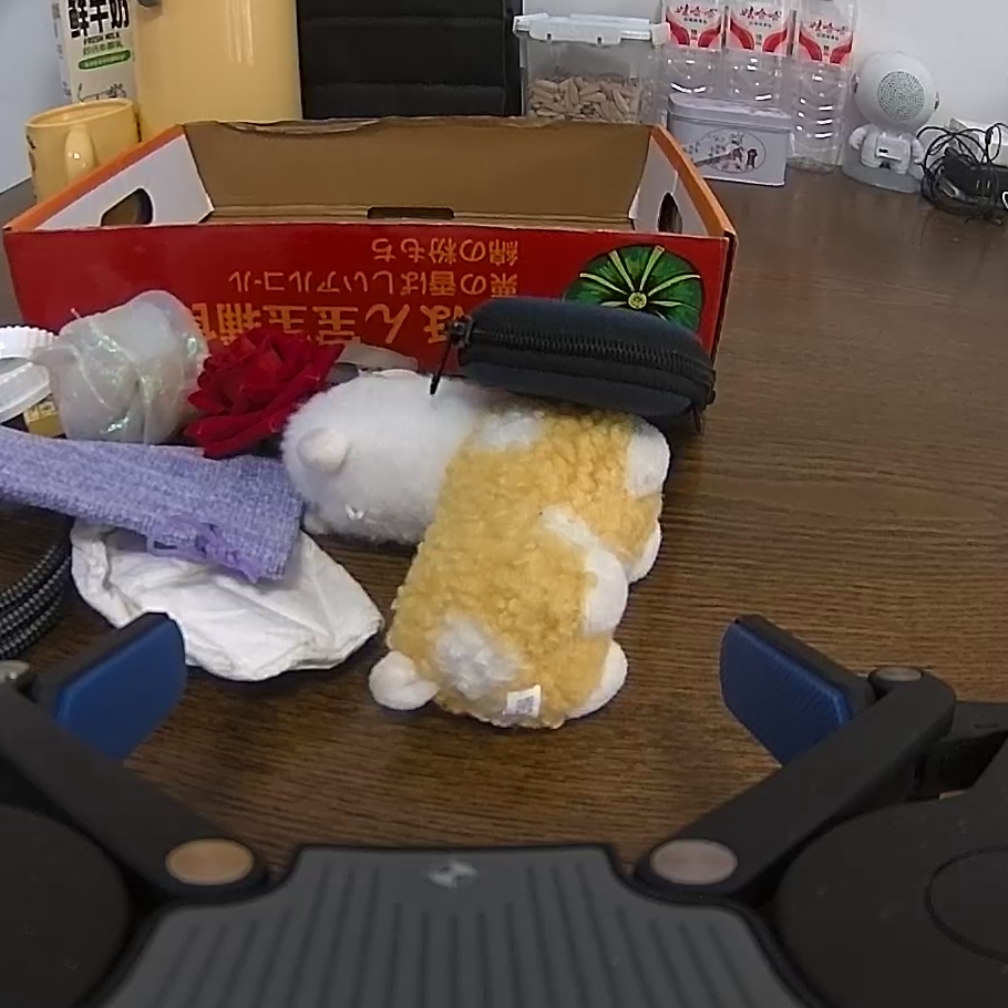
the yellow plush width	52 mm
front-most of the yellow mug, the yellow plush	the yellow plush
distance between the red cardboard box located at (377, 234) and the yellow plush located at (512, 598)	190 mm
